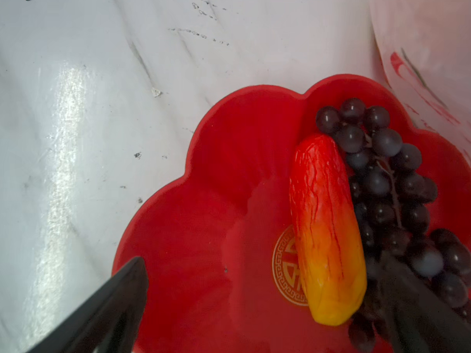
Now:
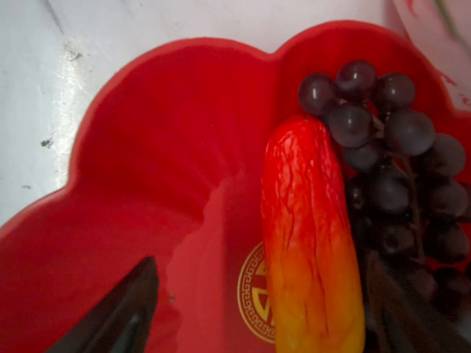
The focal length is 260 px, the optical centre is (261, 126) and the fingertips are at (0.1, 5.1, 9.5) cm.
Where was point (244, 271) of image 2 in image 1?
[277, 249]
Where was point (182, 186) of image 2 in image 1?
[235, 185]
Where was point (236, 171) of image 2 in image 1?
[270, 175]
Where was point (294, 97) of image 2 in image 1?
[312, 121]
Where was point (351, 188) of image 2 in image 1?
[351, 182]
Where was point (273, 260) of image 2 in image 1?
[304, 230]
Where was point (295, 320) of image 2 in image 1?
[321, 268]
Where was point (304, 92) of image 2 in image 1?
[320, 118]
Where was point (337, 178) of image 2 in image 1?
[344, 173]
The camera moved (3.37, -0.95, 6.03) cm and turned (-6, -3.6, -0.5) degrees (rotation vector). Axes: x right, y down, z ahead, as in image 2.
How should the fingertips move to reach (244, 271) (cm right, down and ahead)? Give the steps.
Same point in image 1: (277, 249)
Lens distortion: small
Corrected for the turn = (277, 249) rotated by (6, 3.6, 0.5) degrees = (292, 218)
Shift in y = 218 - 271 = -53 px
Pixels from centre = 218 - 126 = 92 px
Depth = (focal length * move down - pixels from centre * move ahead) / shift = (260 * (-0.95) - 92 * 6.03) / (-53) = (-247 - 554.76) / (-53) = -801.76 / (-53) = 15.1 cm
Right of the camera ≈ -1.0 cm
Down from the camera ≈ 7.9 cm
From the fingertips = (right, down, depth) - fingertips = (-1.0, 7.9, 15.1) - (0.1, 5.1, 9.5) = (-1.1, 2.8, 5.6) cm
Would closing now pinch that exact spot? no
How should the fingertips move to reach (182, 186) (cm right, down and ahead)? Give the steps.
Same point in image 1: (235, 185)
Lens distortion: small
Corrected for the turn = (235, 185) rotated by (6, 3.6, 0.5) degrees = (251, 157)
Shift in x = 251 - 182 = 69 px
Pixels from centre = 251 - 261 = -10 px
Depth = (focal length * move right - pixels from centre * move ahead) / shift = (260 * 3.37 - (-10) * 6.03) / 69 = (876.2 - (-60.3)) / 69 = 936.5 / 69 = 13.6 cm
Right of the camera ≈ -4.2 cm
Down from the camera ≈ 3.0 cm
From the fingertips = (right, down, depth) - fingertips = (-4.2, 3.0, 13.6) - (0.1, 5.1, 9.5) = (-4.3, -2.1, 4.1) cm
Would closing now pinch that exact spot? no
